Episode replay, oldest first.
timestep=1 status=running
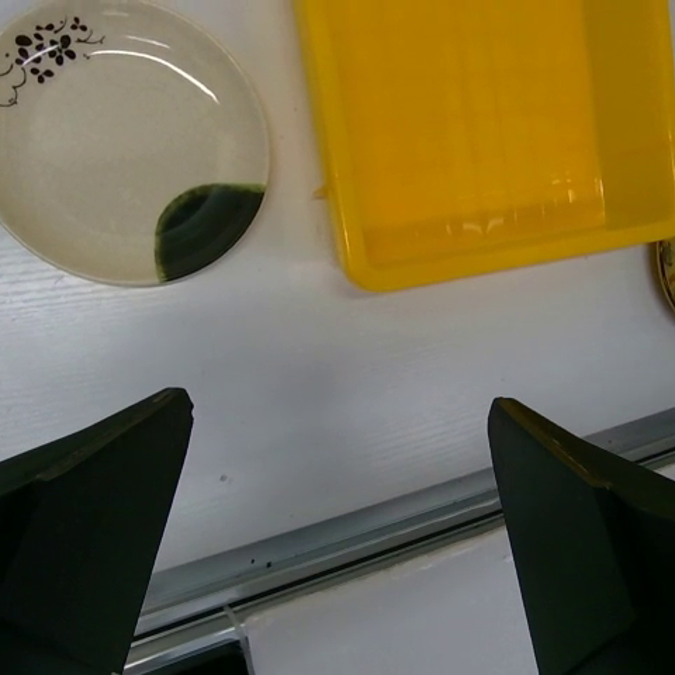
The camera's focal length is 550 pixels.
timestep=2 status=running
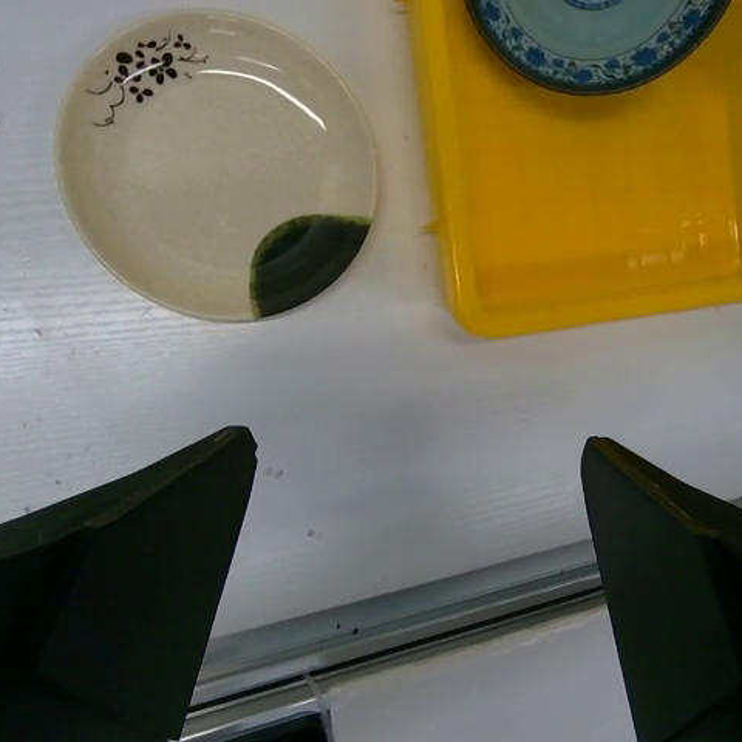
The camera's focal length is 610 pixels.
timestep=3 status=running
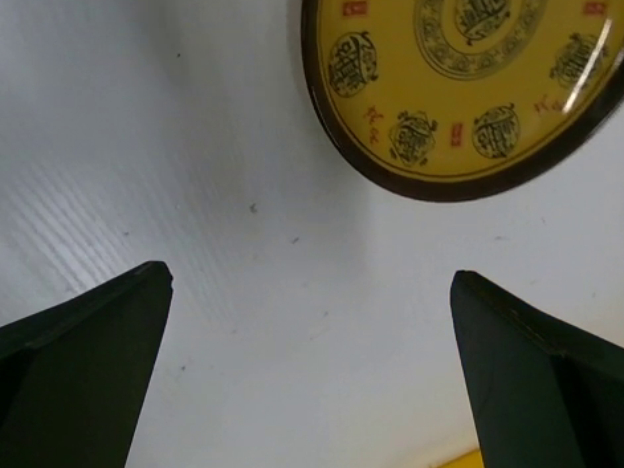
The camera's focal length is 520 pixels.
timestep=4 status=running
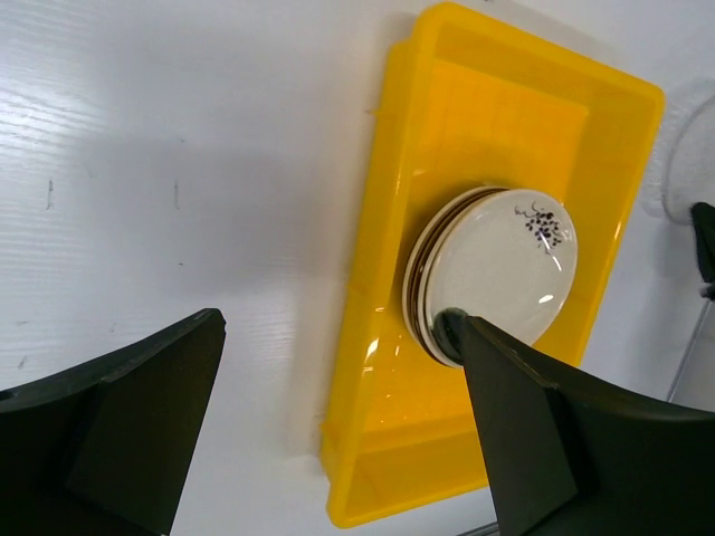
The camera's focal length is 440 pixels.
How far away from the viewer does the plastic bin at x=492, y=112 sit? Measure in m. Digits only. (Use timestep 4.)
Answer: 0.349
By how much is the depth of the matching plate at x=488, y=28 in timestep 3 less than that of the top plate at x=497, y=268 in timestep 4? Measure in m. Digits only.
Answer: 0.169
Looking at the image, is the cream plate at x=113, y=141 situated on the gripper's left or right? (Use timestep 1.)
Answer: left
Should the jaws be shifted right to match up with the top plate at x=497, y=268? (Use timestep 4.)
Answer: Yes.
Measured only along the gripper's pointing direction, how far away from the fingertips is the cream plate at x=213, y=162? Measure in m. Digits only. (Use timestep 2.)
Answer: 0.199
